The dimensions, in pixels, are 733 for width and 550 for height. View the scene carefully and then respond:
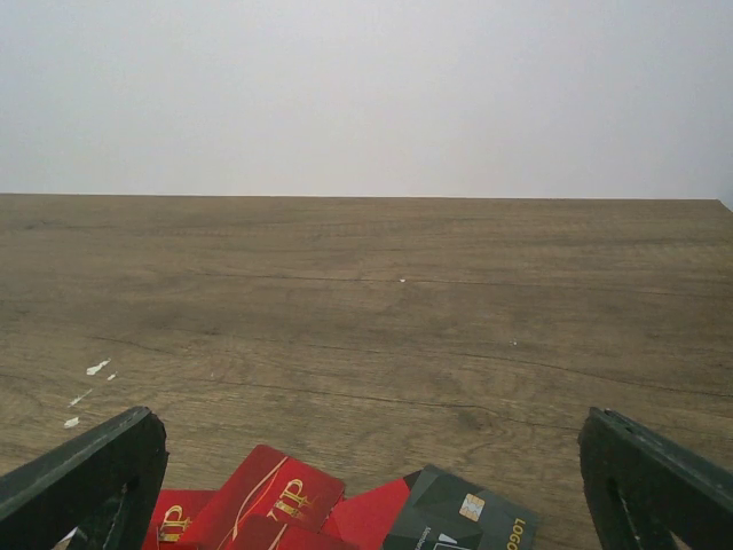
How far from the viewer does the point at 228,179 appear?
528mm

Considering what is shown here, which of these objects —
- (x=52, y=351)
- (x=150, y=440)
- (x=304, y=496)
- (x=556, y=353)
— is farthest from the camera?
(x=52, y=351)

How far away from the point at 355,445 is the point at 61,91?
0.527m

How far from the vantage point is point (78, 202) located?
0.552 metres

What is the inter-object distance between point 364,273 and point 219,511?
0.213 m

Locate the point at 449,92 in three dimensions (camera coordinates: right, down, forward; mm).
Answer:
(84, -179, 437)

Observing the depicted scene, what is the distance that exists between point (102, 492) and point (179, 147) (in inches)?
20.01

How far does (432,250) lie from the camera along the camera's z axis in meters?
0.399

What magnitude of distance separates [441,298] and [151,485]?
0.269 metres

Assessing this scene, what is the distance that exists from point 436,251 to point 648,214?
217mm

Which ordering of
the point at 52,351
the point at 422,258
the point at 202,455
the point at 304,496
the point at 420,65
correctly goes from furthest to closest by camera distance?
1. the point at 420,65
2. the point at 422,258
3. the point at 52,351
4. the point at 202,455
5. the point at 304,496

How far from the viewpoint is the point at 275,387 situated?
27.3cm

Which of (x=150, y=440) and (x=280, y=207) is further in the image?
(x=280, y=207)

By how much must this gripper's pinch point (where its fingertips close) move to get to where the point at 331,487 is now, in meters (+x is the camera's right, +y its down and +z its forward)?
(-0.017, 0.068, 0.119)

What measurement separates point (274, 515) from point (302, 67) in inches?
15.77

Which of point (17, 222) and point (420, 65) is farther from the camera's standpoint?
point (17, 222)

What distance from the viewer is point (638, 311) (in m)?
0.310

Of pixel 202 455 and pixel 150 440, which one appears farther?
pixel 202 455

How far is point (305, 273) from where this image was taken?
38.1 cm

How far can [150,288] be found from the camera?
377 mm

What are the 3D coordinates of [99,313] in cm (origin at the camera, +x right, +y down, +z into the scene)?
(-20.9, 3.0, 34.9)

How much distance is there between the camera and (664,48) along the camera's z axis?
1.275 feet

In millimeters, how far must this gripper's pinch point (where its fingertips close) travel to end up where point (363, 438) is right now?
152

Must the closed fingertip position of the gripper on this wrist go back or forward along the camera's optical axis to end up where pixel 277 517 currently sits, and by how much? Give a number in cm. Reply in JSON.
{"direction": "forward", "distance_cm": 10.8}

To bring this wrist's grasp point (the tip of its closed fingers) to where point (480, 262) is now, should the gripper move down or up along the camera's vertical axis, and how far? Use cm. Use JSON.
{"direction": "up", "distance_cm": 4.5}

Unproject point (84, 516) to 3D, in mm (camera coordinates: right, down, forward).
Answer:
(-44, 38, 70)

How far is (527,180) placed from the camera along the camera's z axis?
1.545 ft
